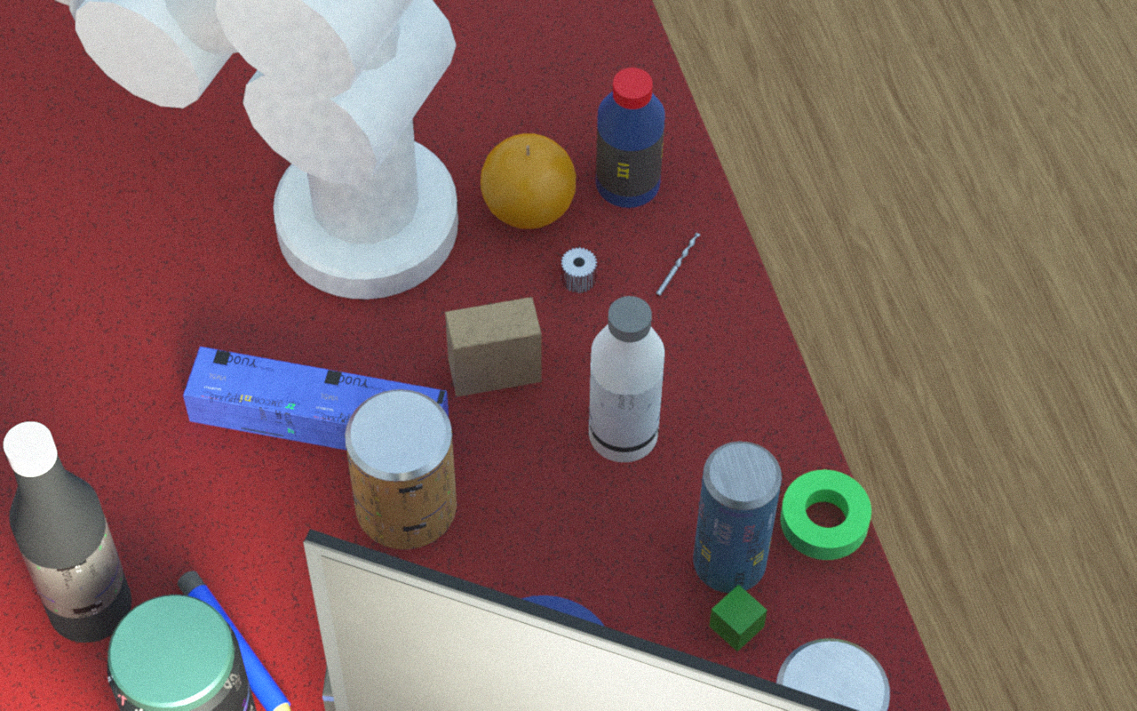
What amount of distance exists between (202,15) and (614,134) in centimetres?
32.8

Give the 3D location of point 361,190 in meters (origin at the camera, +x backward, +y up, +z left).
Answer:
(-1.707, 0.123, 0.154)

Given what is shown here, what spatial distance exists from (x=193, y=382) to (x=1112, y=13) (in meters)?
1.844

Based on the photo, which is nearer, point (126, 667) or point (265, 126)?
point (126, 667)

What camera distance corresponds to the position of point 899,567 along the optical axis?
2.687 metres

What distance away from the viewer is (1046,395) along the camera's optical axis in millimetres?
2815

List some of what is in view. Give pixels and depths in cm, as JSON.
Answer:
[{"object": "box", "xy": [494, 347], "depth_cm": 168.4}, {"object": "jar", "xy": [177, 659], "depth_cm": 146.4}]

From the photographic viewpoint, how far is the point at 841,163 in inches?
118.23

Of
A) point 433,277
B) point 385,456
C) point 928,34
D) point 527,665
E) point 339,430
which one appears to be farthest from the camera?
point 928,34

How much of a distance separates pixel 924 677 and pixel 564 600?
0.259m

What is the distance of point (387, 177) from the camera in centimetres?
170.4

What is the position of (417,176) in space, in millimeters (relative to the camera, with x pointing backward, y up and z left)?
(-1800, 141, 118)

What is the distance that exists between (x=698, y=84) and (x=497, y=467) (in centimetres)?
145.9

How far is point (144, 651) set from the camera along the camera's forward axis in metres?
1.467

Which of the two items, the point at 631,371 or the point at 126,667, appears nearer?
the point at 126,667

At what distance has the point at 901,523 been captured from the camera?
271.8cm

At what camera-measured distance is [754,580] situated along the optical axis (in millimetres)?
1637

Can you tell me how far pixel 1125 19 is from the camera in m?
3.138
